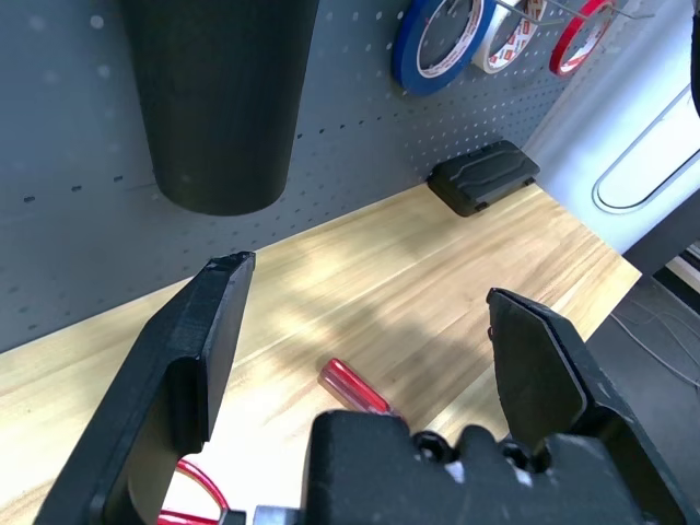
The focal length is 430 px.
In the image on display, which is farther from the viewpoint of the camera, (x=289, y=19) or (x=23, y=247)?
(x=23, y=247)

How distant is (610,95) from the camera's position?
824mm

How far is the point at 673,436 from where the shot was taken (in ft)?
4.096

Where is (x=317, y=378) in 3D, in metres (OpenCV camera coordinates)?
(-0.026, 0.100, 0.375)

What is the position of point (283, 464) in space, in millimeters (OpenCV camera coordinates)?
(-49, 151, 325)

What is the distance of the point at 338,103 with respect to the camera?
1.190 ft

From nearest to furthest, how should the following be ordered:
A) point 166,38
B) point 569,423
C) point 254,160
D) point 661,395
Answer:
point 569,423 → point 166,38 → point 254,160 → point 661,395

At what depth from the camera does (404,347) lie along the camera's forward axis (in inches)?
16.70

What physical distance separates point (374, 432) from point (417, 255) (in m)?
0.457

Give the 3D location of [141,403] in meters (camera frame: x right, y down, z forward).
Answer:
(-0.032, 0.022, 0.067)

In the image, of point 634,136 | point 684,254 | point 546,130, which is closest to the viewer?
point 634,136

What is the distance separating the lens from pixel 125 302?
1.201ft

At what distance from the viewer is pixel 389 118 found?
43.1 centimetres

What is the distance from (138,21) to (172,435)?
0.455ft

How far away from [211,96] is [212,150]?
23 mm

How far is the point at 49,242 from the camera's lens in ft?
0.899

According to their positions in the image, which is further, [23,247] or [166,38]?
[23,247]

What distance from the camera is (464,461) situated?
0.060 meters

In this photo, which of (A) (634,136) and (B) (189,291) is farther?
(A) (634,136)

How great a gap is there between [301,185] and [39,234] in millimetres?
214

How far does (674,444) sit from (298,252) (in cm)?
136.4

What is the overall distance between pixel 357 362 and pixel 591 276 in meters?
0.384

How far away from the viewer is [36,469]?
11.03 inches
